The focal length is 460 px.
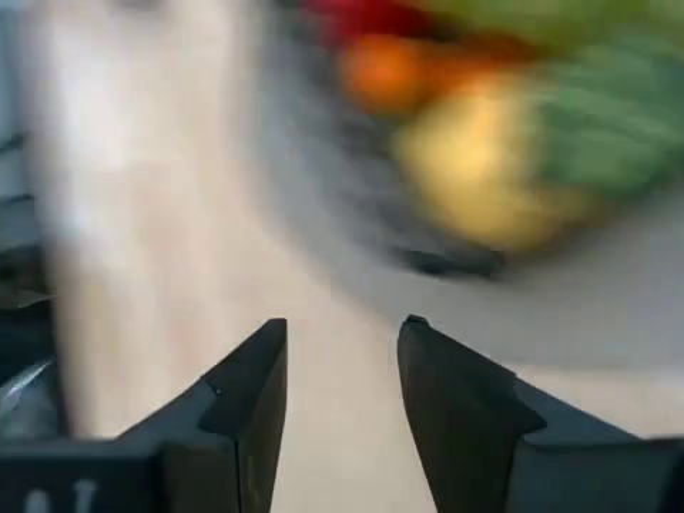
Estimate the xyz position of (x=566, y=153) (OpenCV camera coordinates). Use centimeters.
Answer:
(6.5, -3.0, 13.9)

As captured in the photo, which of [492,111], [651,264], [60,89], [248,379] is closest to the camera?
[248,379]

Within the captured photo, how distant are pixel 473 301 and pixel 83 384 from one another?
0.235m

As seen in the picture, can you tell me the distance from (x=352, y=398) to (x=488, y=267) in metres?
0.089

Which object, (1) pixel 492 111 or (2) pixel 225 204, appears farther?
(2) pixel 225 204

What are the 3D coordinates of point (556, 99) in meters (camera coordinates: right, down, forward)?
(0.064, -0.047, 0.143)

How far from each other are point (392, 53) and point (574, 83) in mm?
90

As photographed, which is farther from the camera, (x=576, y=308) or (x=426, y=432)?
(x=576, y=308)

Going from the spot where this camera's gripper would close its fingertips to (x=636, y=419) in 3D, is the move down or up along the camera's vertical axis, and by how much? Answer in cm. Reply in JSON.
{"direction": "down", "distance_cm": 4.6}

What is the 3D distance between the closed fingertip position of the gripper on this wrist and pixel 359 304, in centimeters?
12.4

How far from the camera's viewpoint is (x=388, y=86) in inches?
7.99

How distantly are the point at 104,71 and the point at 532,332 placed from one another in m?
0.347

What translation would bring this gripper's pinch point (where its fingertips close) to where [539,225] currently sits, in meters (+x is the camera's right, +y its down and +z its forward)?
(0.068, -0.029, 0.060)

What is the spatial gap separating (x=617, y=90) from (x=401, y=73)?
88 millimetres

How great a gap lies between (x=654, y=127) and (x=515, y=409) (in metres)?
0.105

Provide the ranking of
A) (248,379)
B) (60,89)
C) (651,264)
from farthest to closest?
(60,89) > (651,264) > (248,379)

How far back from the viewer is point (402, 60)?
201 millimetres

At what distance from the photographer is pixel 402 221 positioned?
237 mm

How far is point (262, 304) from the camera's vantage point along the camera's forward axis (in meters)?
0.250

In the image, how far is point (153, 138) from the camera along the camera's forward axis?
0.306m

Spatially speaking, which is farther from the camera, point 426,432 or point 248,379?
point 426,432

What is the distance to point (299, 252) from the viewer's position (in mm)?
251

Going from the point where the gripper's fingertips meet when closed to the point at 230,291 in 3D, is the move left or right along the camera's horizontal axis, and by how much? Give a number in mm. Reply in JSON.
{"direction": "left", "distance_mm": 66}

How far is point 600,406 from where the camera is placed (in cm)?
19.3

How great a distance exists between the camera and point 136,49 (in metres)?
0.336

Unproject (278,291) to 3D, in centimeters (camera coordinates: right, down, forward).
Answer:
(-3.5, 1.9, 24.9)

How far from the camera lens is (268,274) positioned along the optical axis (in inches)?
9.98
